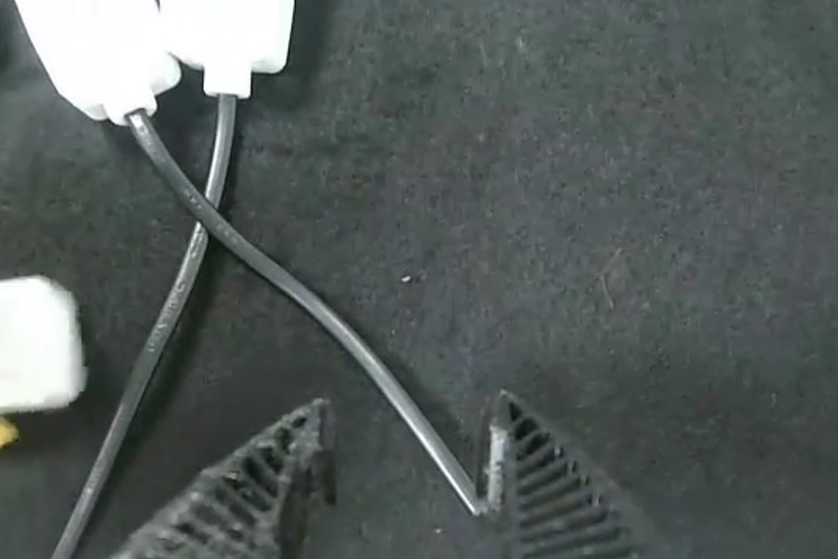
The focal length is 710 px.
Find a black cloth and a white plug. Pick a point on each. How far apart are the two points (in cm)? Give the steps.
Black cloth: pixel (594, 191), depth ≈ 17.7 cm
White plug: pixel (90, 16), depth ≈ 17.1 cm
Gap across the image ≈ 12.9 cm
Depth gap = 17.7 − 17.1 = 0.6 cm
Total distance = √(gap across the image² + depth gap²) = √(12.9² + 0.6²) = 12.9 cm
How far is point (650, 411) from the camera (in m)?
0.17
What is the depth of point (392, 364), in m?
0.18
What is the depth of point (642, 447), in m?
0.17
